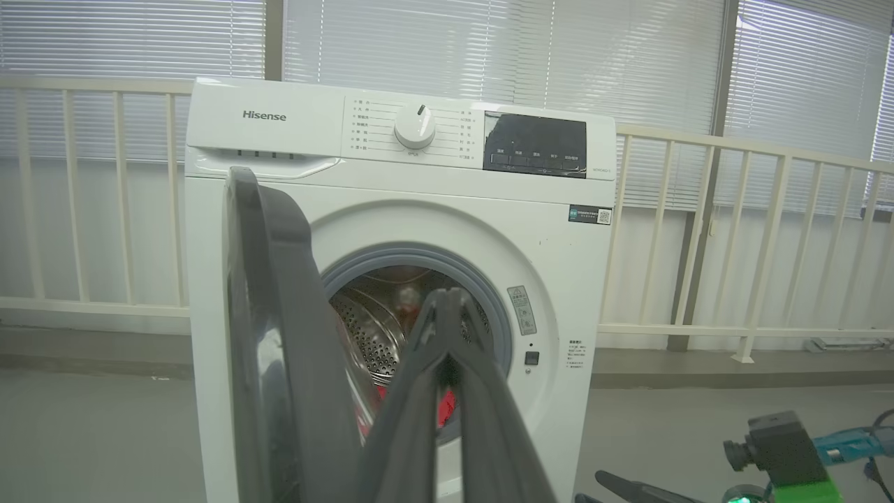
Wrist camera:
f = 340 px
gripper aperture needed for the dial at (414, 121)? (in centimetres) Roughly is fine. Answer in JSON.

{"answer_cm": 5}

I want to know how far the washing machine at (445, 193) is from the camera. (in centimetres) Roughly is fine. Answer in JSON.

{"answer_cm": 45}

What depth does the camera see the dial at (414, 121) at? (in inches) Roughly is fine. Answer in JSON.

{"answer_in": 17}

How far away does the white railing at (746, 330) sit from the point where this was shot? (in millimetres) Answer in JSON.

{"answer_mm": 1268}

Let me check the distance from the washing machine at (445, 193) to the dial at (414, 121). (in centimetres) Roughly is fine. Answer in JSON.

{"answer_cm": 10}

